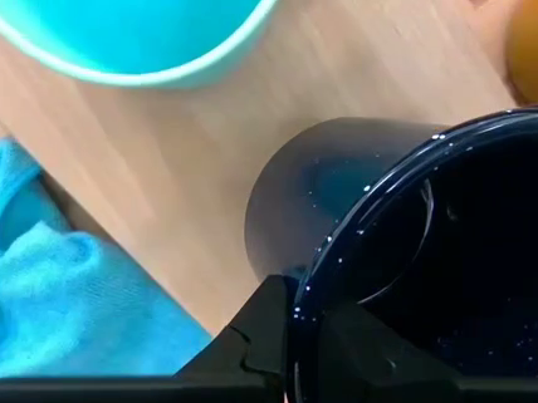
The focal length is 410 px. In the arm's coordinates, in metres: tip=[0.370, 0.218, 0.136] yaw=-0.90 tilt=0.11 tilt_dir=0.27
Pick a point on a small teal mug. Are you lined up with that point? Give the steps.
Small teal mug: pixel (125, 33)
Going straight down, the gripper lands at: (276, 213)
Offset right in the image ≈ -0.068 m
Offset up in the image ≈ 0.083 m
Image right, in the arm's axes = (cos(yaw), sin(yaw)) = (cos(-0.90), sin(-0.90)) = (0.622, -0.783)
Image up, in the arm's axes = (-sin(yaw), cos(yaw)) = (0.783, 0.622)
Move = offset right * image right + offset up * image up = -0.068 * (0.622, -0.783) + 0.083 * (0.783, 0.622) = (0.023, 0.105) m
New position = tip + move = (0.370, 0.218) + (0.023, 0.105) = (0.393, 0.323) m
Length of the move = sqrt(0.023^2 + 0.105^2) = 0.107 m
Lined up (within 0.02 m)? 0.107 >= 0.02, so no
